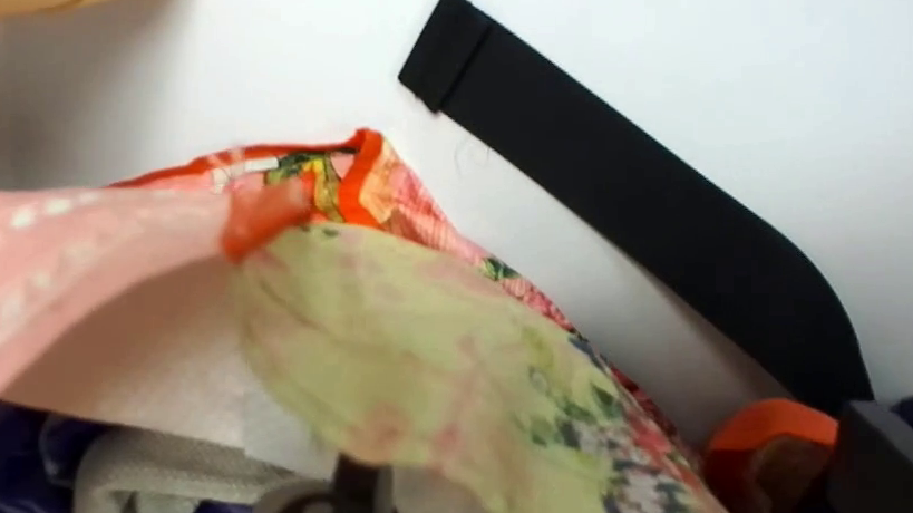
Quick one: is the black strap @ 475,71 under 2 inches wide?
Yep
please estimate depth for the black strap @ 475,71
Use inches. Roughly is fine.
11 inches
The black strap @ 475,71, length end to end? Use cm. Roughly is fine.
20 centimetres
